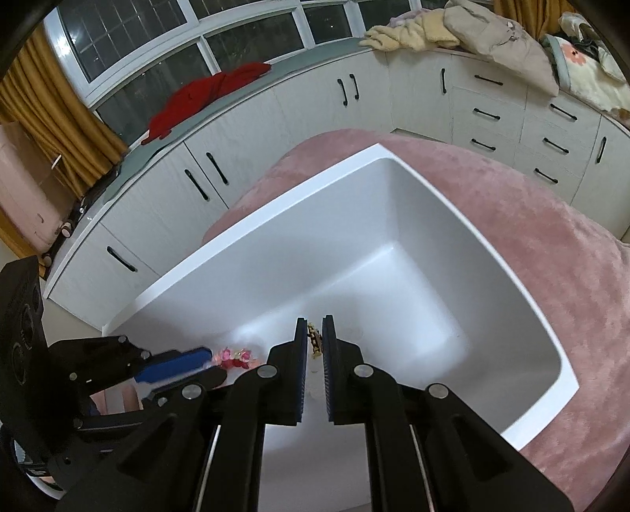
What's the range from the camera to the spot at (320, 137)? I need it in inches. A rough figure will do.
About 14 in.
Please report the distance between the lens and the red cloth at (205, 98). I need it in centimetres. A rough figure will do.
It's about 69 cm away.
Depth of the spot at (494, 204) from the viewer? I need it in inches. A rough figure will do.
Its depth is about 7 in.
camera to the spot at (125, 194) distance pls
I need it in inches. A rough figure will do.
The camera is 21 in from the spot at (125, 194).
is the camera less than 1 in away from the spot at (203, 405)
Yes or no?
No
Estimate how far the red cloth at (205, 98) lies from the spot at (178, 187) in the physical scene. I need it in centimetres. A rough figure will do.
Roughly 38 cm in a straight line.
